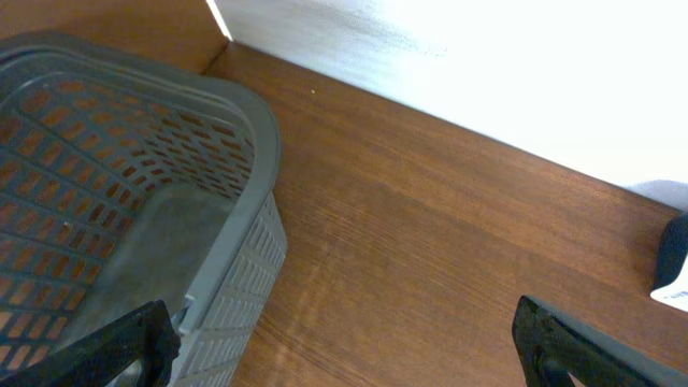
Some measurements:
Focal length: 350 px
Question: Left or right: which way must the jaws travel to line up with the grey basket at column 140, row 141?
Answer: Left.

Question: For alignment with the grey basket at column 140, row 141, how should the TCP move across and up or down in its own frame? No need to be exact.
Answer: Left by 25 cm / down by 6 cm.

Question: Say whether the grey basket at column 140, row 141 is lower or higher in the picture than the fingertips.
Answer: Higher.

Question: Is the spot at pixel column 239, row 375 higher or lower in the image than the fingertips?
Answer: Lower.

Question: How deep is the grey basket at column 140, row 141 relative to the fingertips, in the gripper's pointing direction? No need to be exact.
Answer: Roughly 34 cm.

